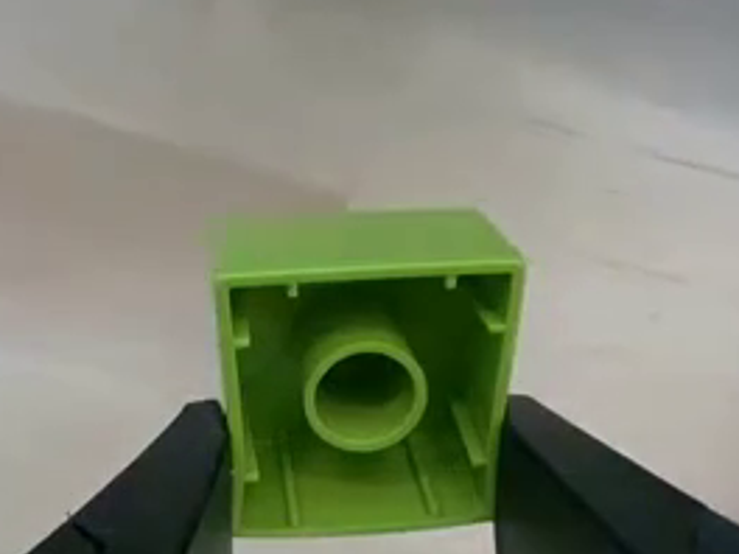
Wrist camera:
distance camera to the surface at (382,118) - 15.8 cm
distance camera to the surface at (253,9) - 15.0 cm
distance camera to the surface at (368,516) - 10.5 cm
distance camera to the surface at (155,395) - 16.6 cm
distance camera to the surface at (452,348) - 10.8 cm
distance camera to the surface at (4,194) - 15.2 cm
